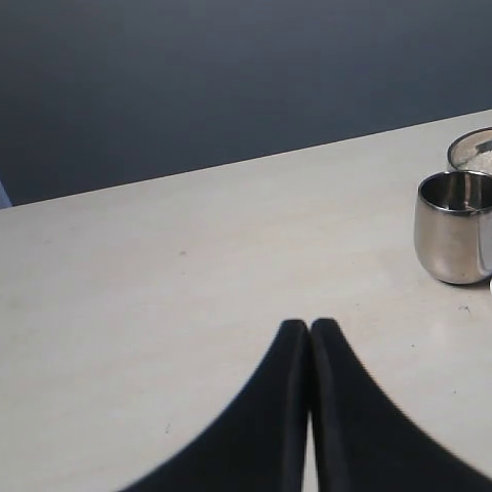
Input: How much left-right adjustment before the fingers are lined up with the cup at column 460, row 227? [inches]
Output: 4.9 inches to the right
